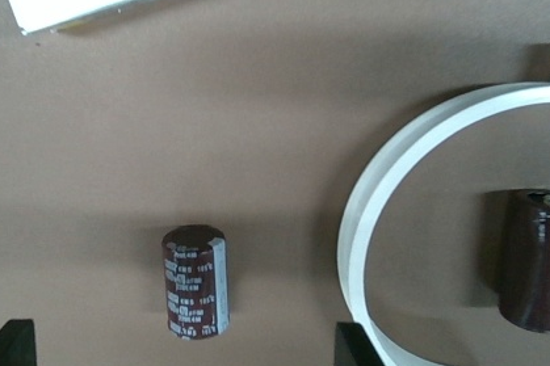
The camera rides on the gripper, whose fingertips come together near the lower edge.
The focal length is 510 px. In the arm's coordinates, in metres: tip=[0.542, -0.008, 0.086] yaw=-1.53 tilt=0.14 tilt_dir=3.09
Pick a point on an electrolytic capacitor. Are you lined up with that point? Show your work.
Electrolytic capacitor: pixel (196, 281)
Spot straight below the gripper: (195, 263)
Error right in the picture ≈ 0.000 m
Error up in the picture ≈ -0.008 m
Picture right, in the arm's axes = (cos(yaw), sin(yaw)) = (cos(-1.53), sin(-1.53)) = (0.041, -0.999)
Picture up, in the arm's axes = (-sin(yaw), cos(yaw)) = (0.999, 0.041)
Move = error right * picture right + error up * picture up = 0.000 * (0.041, -0.999) + (-0.008) * (0.999, 0.041) = (-0.008, 0.000) m
Goal = tip + move = (0.542, -0.008) + (-0.008, 0.000) = (0.534, -0.008) m
Length of the move = sqrt((-0.008)^2 + 0.000^2) = 0.008 m
Lined up (within 0.02 m)? 0.008 < 0.02, so yes
